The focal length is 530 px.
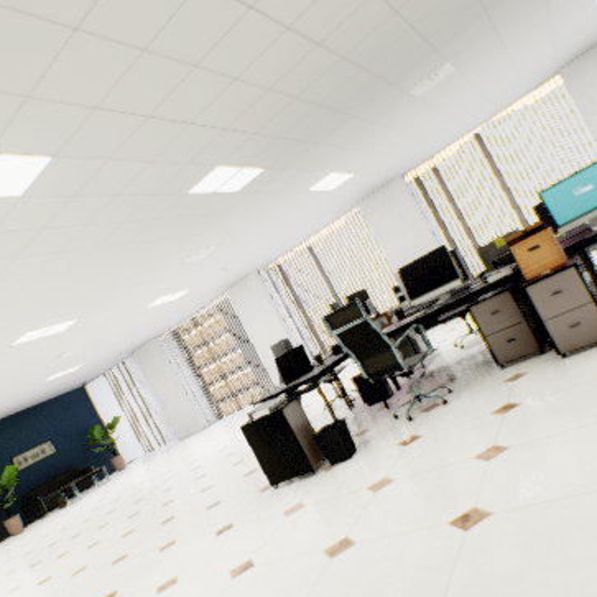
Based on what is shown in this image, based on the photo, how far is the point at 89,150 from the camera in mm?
3748

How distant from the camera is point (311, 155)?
671 centimetres

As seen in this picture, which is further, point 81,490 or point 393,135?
point 81,490

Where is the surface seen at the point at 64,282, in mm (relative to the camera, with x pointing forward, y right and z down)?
(6062, -2801, -176)

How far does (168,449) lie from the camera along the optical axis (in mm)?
14106

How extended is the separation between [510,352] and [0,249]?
4554mm

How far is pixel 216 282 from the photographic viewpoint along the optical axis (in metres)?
11.5

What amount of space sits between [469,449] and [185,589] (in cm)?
206

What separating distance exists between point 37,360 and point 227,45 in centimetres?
777

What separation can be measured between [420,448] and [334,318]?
1.43 metres

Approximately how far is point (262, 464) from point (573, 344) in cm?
269

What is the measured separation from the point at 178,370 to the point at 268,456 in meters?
10.9

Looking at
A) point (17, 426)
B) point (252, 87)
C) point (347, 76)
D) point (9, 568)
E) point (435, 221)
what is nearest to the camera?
point (252, 87)

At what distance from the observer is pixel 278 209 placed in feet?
27.5

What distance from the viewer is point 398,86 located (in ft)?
20.0

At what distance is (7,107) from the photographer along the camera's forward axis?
2.87 metres

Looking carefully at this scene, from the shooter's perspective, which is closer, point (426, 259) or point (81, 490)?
point (426, 259)

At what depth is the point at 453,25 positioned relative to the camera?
5363mm

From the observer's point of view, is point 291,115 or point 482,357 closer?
point 291,115

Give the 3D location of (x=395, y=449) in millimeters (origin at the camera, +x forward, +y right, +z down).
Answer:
(4086, 736, 1195)

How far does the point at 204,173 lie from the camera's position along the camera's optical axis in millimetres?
5344

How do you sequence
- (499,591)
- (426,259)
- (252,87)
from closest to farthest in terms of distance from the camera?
(499,591) → (252,87) → (426,259)

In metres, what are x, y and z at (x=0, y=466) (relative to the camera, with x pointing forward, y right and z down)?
(13.27, -8.19, 4.63)
